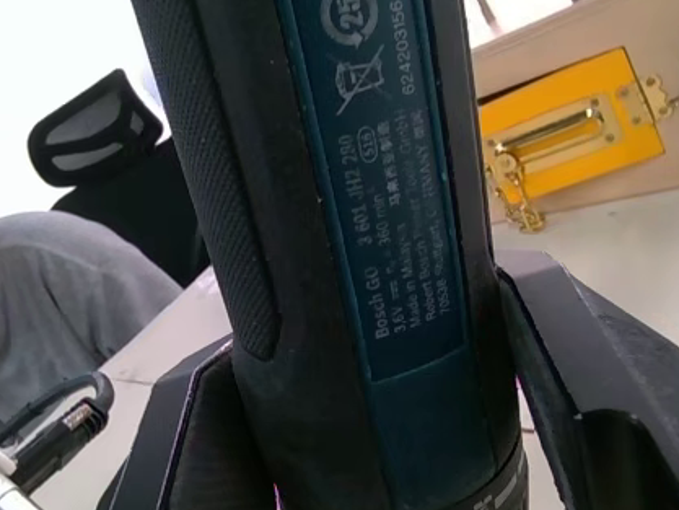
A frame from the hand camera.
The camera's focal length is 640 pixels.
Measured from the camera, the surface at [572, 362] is 6 cm away.
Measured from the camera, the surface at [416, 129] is 6 cm away.
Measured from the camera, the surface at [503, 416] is 8 cm away.
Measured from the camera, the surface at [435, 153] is 6 cm away.
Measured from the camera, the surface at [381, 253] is 6 cm away.
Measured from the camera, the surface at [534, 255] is 8 cm away.
